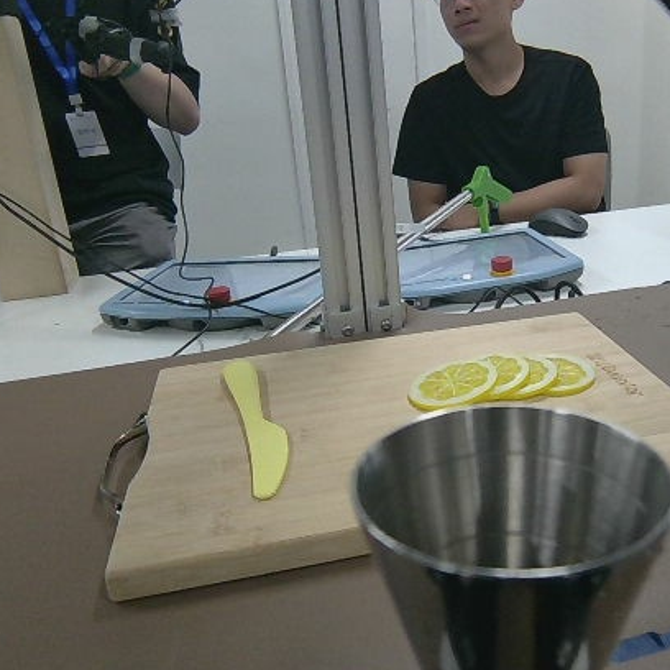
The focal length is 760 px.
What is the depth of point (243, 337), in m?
0.937
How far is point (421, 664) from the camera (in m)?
0.130
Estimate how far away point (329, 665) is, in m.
0.309
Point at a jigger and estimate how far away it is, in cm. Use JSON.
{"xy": [514, 523], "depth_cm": 14.3}
